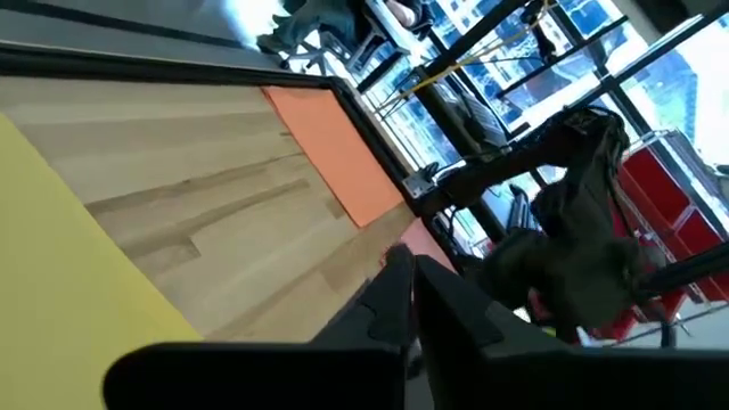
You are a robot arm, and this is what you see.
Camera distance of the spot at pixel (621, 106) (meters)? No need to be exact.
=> About 2.73 m
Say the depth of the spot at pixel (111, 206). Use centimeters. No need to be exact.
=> About 35 cm
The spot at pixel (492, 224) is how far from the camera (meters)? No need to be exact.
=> About 1.16 m
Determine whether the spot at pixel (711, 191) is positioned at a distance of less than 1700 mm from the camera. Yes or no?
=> No
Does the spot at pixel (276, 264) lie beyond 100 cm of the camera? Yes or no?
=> No
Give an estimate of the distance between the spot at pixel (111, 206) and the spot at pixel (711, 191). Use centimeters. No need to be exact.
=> About 309 cm
